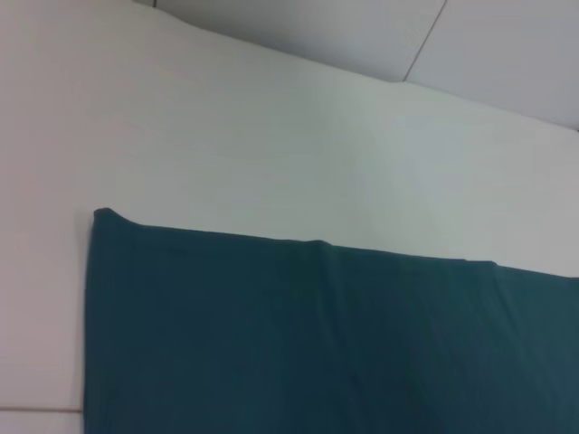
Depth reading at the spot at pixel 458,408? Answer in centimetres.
Around 38.7 centimetres.
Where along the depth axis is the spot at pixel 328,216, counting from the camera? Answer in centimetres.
Around 51.1 centimetres.
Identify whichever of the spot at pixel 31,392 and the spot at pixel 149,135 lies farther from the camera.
The spot at pixel 149,135.
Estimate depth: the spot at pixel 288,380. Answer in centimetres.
Around 35.3 centimetres.
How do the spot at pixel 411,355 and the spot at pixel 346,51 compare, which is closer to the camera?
The spot at pixel 411,355.
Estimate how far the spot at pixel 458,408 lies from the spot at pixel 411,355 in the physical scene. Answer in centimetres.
Around 4.7 centimetres.
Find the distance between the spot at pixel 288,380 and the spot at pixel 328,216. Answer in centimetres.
Around 19.4 centimetres.
